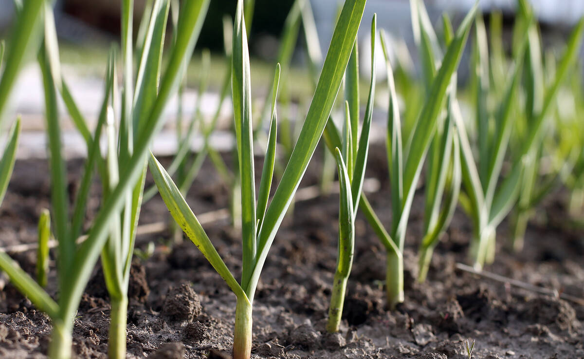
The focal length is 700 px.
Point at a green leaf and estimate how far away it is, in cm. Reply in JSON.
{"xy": [430, 119], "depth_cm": 39.9}
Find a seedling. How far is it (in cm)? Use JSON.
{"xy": [350, 187], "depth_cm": 34.2}
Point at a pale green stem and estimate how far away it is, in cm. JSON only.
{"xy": [337, 302], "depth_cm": 37.9}
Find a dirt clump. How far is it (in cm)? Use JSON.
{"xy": [181, 304], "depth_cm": 38.4}
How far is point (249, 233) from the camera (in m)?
0.33
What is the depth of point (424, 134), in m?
0.40
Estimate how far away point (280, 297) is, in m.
0.44
